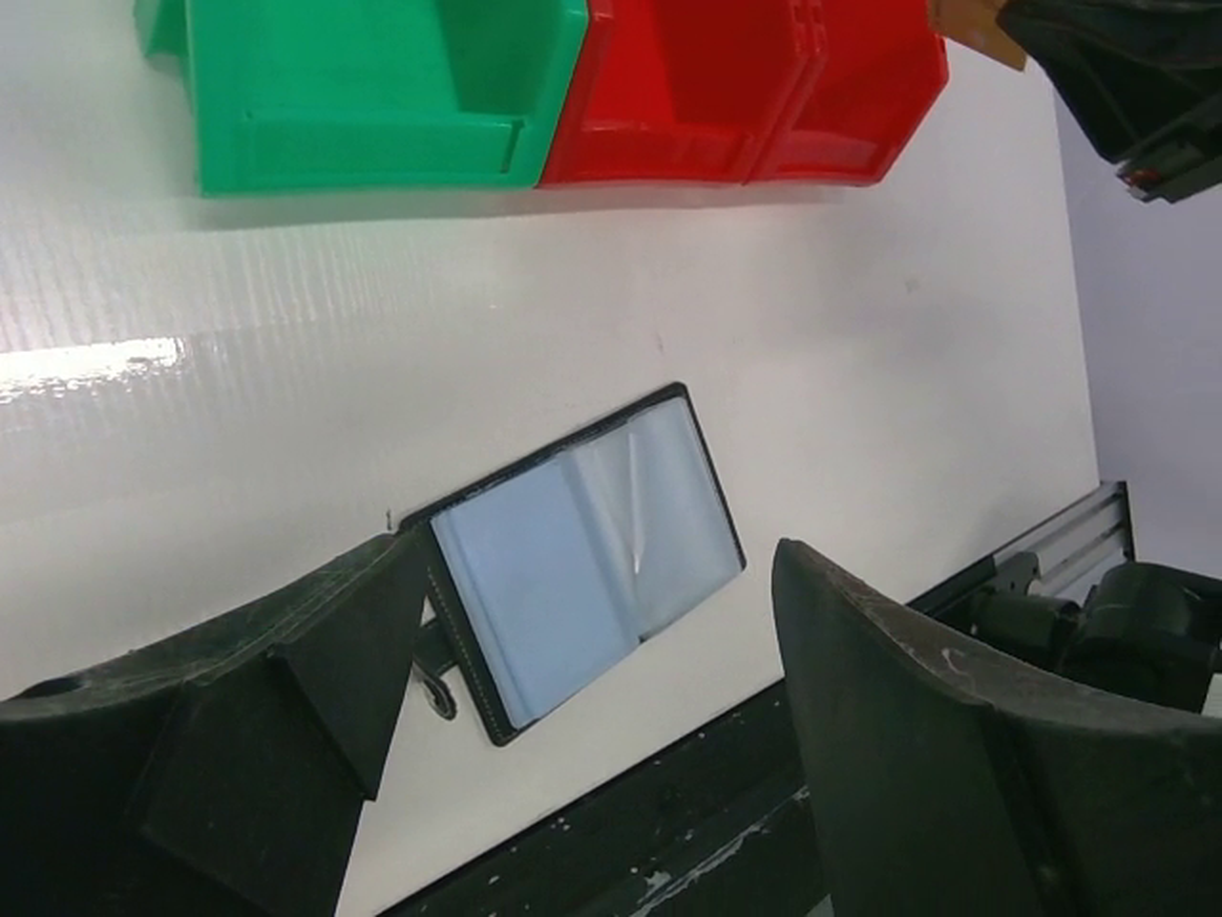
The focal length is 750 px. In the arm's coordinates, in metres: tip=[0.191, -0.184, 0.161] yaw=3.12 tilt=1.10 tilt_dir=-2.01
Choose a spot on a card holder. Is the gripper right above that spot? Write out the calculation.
Card holder: pixel (592, 543)
Spot straight below the gripper: (347, 529)
Error right in the image ~ 0.103 m
Error up in the image ~ -0.006 m
Image right, in the arm's axes = (cos(yaw), sin(yaw)) = (cos(3.12), sin(3.12)) = (-1.000, 0.022)
Image up, in the arm's axes = (-sin(yaw), cos(yaw)) = (-0.022, -1.000)
Move = error right * image right + error up * image up = 0.103 * (-1.000, 0.022) + (-0.006) * (-0.022, -1.000) = (-0.103, 0.008) m
New position = tip + move = (0.191, -0.184) + (-0.103, 0.008) = (0.088, -0.176) m
Distance to move = sqrt((-0.103)**2 + 0.008**2) = 0.103 m
Lined up (within 0.02 m)? 0.103 >= 0.02, so no
